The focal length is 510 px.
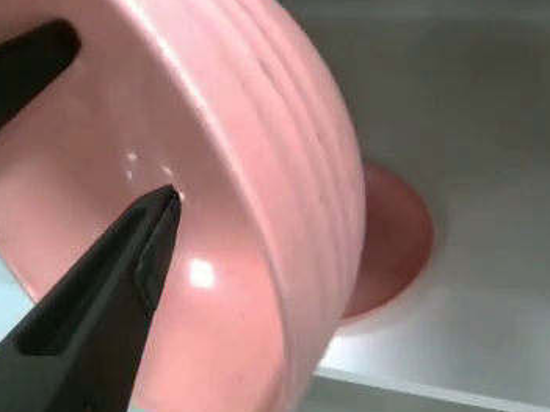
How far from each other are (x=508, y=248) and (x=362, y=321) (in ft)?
0.40

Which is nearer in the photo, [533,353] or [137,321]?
[137,321]

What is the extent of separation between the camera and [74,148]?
0.622ft

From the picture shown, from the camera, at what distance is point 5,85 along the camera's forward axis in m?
0.15

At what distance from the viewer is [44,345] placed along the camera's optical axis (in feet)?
0.28

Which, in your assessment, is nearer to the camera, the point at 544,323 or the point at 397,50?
the point at 544,323

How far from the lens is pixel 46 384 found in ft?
0.24

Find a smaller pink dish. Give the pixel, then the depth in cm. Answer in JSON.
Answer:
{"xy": [390, 238], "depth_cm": 37.7}

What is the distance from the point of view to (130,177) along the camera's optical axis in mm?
198

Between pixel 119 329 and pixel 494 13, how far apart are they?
61.0 centimetres

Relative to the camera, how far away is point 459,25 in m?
0.58

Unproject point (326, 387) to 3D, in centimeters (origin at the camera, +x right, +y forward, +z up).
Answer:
(6.4, 60.9, -21.9)

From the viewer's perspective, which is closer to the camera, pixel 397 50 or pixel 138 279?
pixel 138 279

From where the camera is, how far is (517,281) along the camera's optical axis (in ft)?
1.13

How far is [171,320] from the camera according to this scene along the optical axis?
18.6cm

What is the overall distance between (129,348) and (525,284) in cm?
31.9

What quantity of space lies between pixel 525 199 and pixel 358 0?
13.78 inches

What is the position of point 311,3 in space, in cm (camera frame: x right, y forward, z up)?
(4.8, 64.6, 25.4)
